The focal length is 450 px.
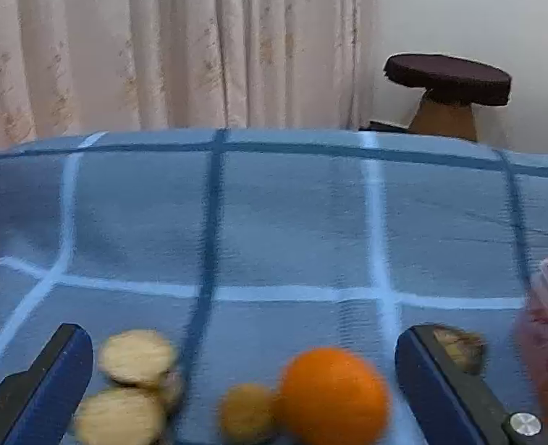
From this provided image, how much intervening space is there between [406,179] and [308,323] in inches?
4.69

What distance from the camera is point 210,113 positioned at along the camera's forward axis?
52.96 inches

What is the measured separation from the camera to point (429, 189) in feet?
0.934

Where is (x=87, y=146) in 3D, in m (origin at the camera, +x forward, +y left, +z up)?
(0.309, 0.139, 0.057)

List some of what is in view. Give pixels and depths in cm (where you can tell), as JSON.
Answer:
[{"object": "stool", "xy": [447, 91], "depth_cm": 182.8}, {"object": "dark fruit", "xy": [460, 346]}, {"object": "orange", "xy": [335, 402], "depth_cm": 15.1}]

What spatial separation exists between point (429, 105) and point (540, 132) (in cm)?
82.7

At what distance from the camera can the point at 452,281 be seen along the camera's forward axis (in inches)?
10.22

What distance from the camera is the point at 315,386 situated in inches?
6.17

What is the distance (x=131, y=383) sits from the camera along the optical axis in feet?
0.540

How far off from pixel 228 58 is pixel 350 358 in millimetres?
1360

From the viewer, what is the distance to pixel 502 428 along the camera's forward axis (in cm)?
7.3

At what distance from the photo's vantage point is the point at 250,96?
1.551 metres

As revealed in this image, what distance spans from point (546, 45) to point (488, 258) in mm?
2345

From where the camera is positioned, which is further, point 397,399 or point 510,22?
point 510,22

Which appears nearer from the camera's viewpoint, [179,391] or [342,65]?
[179,391]

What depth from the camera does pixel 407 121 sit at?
2525mm

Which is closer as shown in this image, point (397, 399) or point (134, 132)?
point (397, 399)

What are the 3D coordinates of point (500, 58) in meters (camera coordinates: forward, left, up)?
(2.113, -1.264, 0.887)
